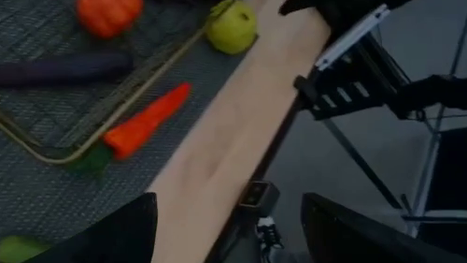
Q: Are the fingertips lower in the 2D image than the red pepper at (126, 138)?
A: yes
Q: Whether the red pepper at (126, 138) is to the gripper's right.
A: no
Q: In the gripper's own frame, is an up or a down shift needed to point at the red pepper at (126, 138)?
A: down
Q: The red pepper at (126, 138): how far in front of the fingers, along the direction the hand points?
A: 24.1cm
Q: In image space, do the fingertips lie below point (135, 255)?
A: no
